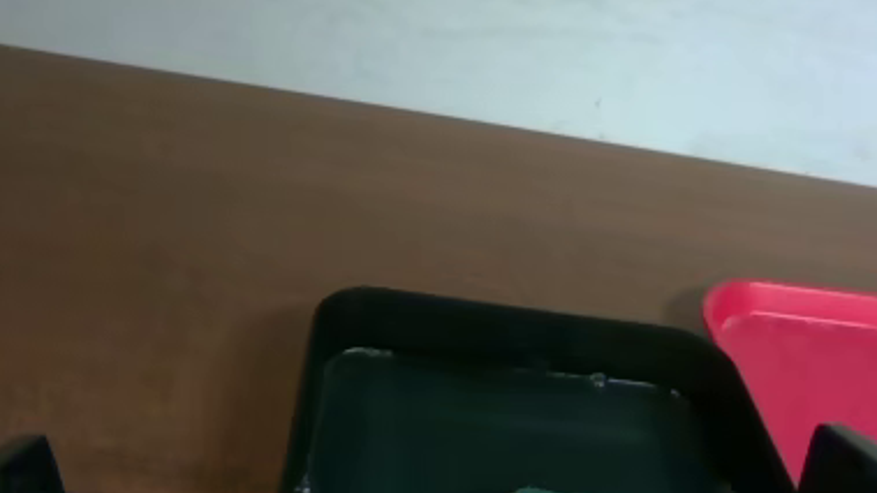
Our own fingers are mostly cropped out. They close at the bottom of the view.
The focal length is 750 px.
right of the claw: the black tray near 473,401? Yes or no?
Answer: yes
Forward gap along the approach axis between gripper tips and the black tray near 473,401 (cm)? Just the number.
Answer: 19.8
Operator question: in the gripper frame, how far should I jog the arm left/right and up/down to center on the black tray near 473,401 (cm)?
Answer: right 1.7, down 15.9
